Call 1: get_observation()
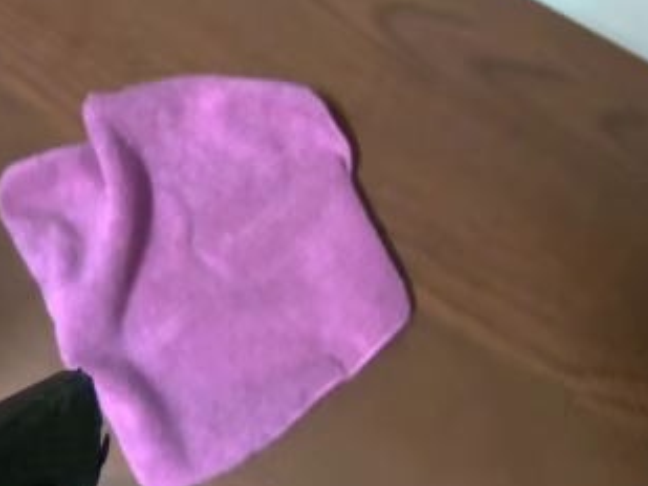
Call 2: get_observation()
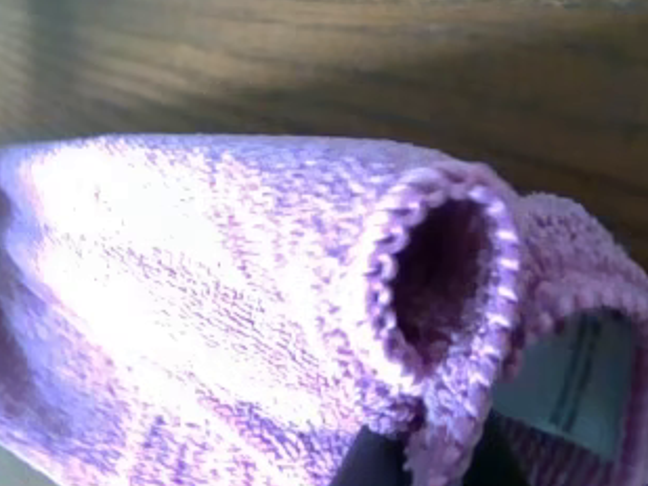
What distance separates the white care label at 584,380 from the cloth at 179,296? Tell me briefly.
Approximately 3.7in.

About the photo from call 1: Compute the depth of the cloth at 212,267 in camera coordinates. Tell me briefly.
Estimated at 21.1in.

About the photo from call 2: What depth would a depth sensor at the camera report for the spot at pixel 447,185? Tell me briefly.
It's roughly 3.0in from the lens.

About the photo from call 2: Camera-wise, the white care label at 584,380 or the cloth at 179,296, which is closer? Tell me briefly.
Pretty sure it's the white care label.

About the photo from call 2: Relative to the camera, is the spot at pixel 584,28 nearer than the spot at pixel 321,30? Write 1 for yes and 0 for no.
1

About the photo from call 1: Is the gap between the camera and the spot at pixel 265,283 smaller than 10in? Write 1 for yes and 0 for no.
0

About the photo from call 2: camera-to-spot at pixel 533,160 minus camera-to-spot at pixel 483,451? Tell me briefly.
It's 1.0in deeper.

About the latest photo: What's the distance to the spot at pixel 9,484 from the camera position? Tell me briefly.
About 12.4in.

